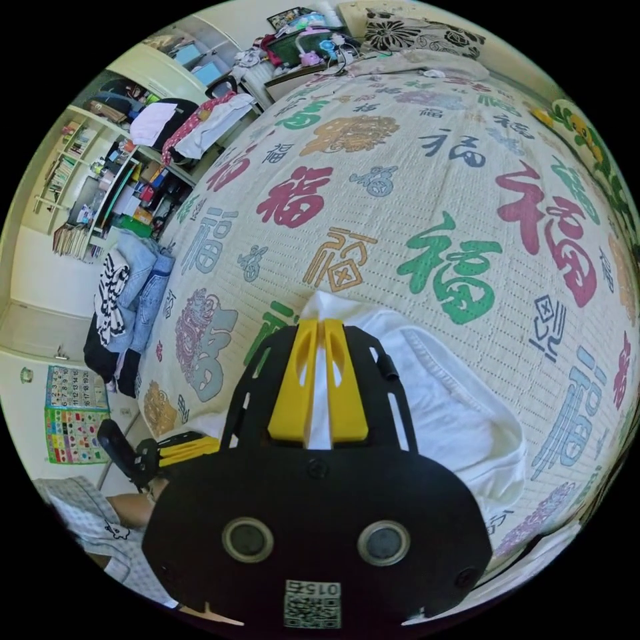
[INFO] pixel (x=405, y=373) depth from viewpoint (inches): 5.8
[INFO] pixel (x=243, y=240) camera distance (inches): 10.1
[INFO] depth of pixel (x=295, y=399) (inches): 2.8
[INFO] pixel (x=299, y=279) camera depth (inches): 8.1
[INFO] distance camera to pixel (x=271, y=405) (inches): 2.6
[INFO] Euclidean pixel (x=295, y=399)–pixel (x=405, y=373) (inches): 4.5
